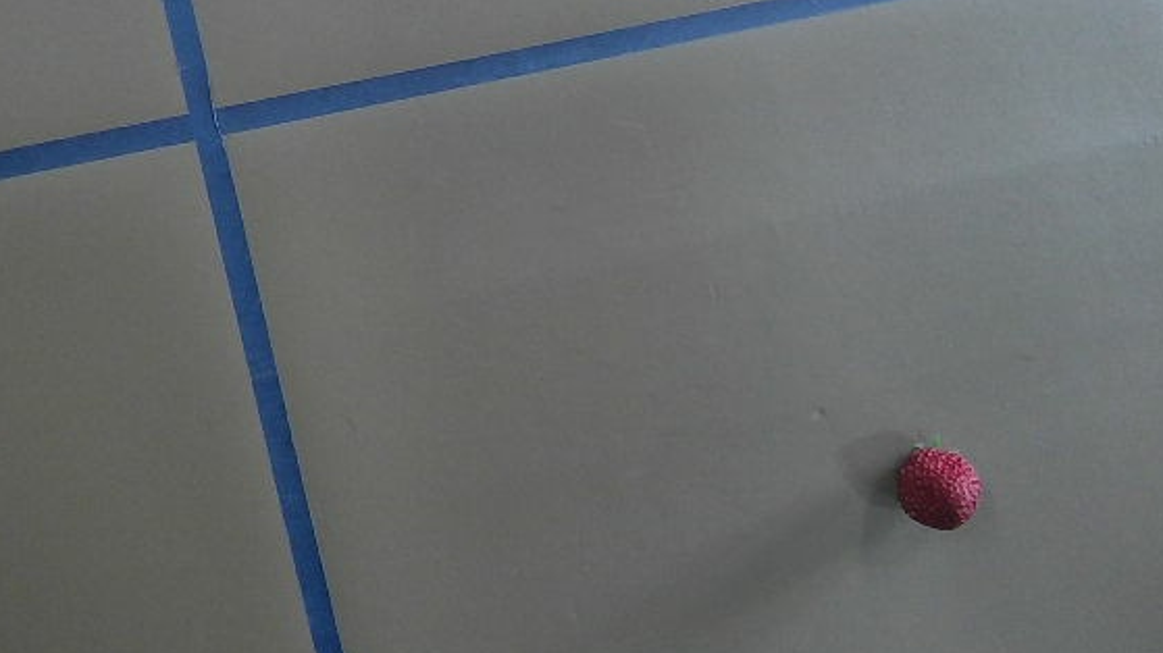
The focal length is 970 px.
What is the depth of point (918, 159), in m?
0.385
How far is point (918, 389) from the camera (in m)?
0.388
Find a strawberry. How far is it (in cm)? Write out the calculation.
Pixel: (937, 479)
Endpoints: (940, 450), (940, 529)
Span in pixels = 529 - 450 = 79 px
Actual span ≈ 2.9 cm
Distance = focal length · actual span / span in pixels = 970 · 2.9 / 79 = 35.6 cm
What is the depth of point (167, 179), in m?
0.346
